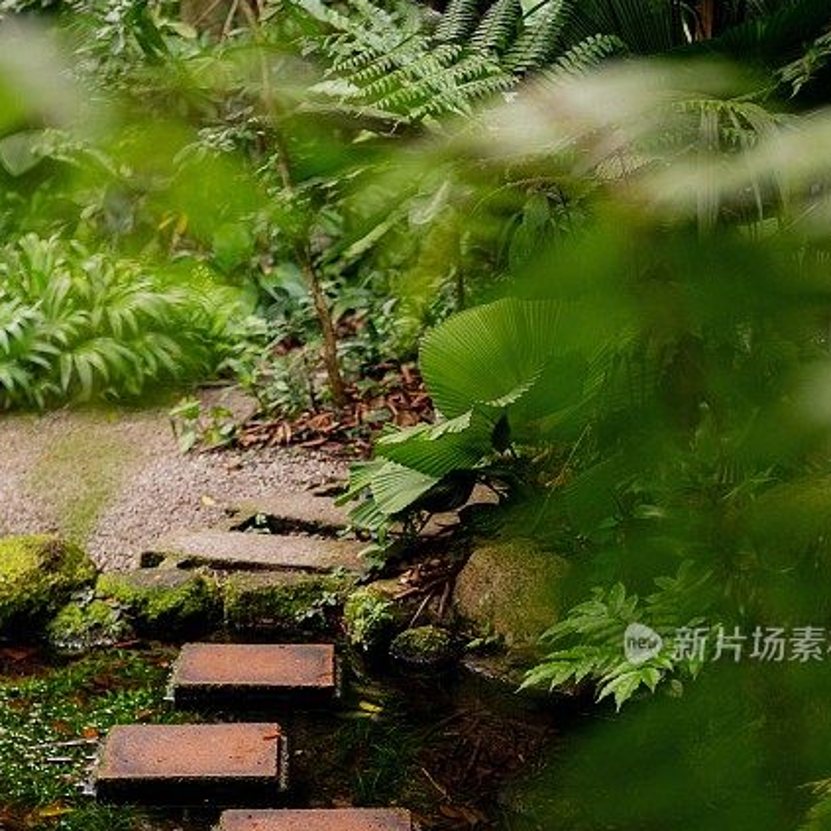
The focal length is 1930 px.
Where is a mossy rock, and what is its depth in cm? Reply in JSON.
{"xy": [283, 602], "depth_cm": 459.6}
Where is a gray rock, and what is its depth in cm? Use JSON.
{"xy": [258, 551], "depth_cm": 484.5}
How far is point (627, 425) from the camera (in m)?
1.63
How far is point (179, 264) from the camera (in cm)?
156.1
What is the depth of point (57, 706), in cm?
418.5
